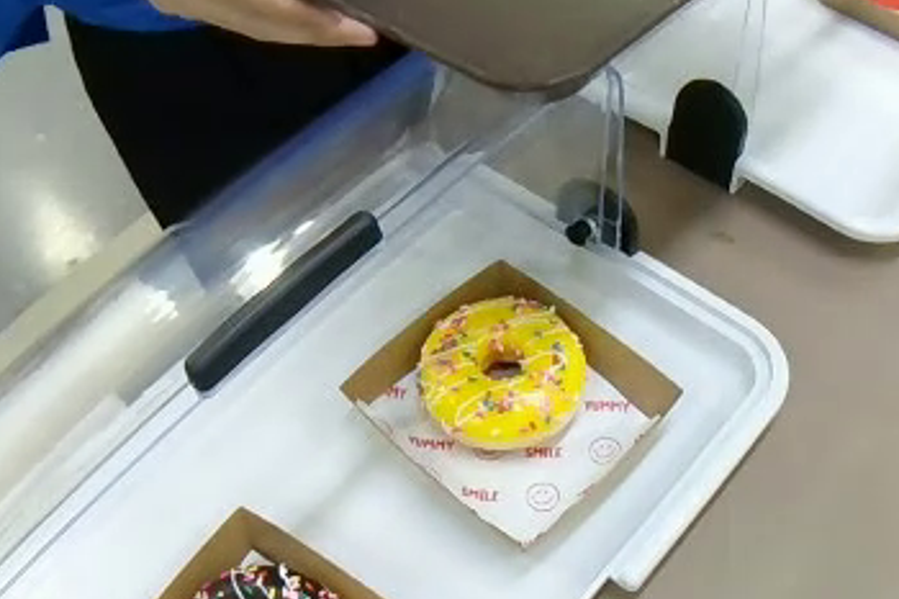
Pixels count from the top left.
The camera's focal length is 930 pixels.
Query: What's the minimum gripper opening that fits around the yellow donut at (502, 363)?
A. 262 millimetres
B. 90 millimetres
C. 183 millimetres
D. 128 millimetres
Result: B
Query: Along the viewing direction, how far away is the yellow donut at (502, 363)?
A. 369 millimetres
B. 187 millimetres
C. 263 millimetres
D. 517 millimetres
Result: D
